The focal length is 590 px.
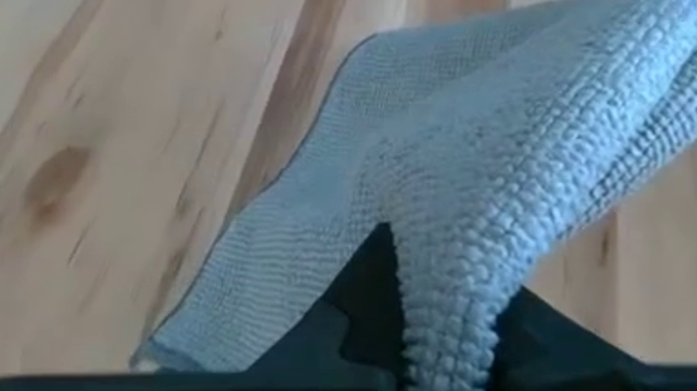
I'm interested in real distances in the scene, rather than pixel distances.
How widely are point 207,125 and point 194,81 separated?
0.074ft

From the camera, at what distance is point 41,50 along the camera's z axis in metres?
0.24

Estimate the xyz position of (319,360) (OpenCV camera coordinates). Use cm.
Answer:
(-0.3, 1.7, 6.2)

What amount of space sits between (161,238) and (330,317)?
145 millimetres

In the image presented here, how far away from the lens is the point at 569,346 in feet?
0.21

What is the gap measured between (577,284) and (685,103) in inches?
4.31

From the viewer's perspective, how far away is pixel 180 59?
0.24 metres

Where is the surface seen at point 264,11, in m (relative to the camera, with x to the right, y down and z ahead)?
(-0.036, -0.079, 0.251)

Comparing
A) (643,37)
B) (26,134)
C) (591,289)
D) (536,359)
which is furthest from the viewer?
(26,134)

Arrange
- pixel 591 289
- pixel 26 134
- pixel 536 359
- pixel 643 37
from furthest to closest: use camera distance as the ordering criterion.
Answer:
pixel 26 134
pixel 591 289
pixel 643 37
pixel 536 359

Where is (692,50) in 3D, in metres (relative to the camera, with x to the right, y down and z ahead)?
(0.057, -0.024, 0.096)

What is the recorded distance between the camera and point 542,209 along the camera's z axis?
8.2 centimetres

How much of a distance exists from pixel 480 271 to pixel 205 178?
153 millimetres

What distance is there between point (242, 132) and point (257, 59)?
0.04 meters

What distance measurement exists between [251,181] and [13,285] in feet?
0.27

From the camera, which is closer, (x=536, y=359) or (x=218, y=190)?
(x=536, y=359)

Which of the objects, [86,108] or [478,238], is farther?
[86,108]

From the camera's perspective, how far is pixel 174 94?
23.1 cm

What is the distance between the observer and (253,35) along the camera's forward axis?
0.803 feet

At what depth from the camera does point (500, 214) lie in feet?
0.27

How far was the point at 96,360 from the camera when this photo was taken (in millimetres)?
185

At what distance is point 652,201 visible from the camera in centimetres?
20.5

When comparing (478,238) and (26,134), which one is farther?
(26,134)
